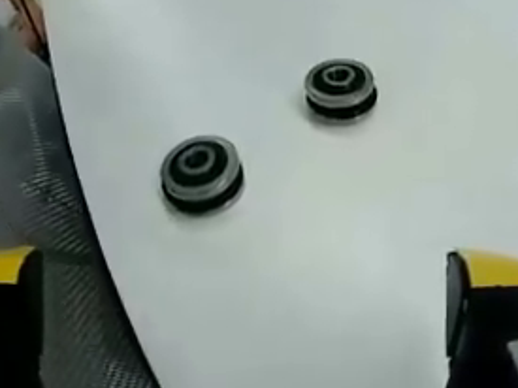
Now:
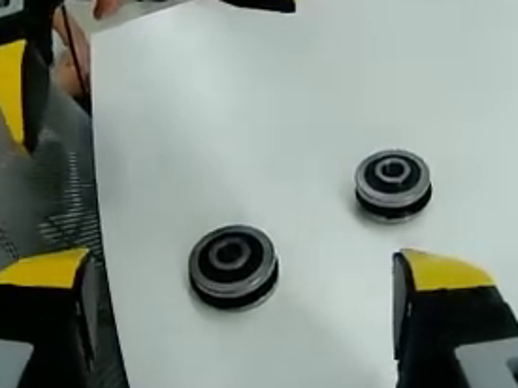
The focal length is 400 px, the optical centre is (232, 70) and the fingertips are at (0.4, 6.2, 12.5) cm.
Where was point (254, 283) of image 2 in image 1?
[221, 184]
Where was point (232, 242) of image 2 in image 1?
[198, 150]
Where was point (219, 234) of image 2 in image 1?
[186, 145]
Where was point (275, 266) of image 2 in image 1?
[240, 168]
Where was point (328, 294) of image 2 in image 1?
[291, 194]
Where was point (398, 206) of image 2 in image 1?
[346, 106]
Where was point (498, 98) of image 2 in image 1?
[437, 15]
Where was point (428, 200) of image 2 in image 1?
[374, 101]
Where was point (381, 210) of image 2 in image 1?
[331, 111]
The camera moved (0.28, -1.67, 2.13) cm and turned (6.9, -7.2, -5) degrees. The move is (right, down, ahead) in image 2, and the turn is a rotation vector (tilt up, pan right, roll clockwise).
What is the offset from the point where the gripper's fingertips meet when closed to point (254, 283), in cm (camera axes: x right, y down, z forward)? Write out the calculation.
Same point in image 1: (221, 184)
Lens distortion: too large to triangulate
Depth ≈ 15.9 cm
Right of the camera ≈ 0.9 cm
Down from the camera ≈ 9.4 cm
From the fingertips = (right, down, depth) − fingertips = (0.9, 9.4, 15.9) − (0.4, 6.2, 12.5) = (0.5, 3.2, 3.4) cm
Between the fingers? no
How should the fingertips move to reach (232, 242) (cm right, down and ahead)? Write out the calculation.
Same point in image 1: (198, 150)
Lens distortion: too large to triangulate
Depth ≈ 18.0 cm
Right of the camera ≈ 0.0 cm
Down from the camera ≈ 8.3 cm
From the fingertips = (right, down, depth) − fingertips = (0.0, 8.3, 18.0) − (0.4, 6.2, 12.5) = (-0.4, 2.1, 5.5) cm
Between the fingers? no
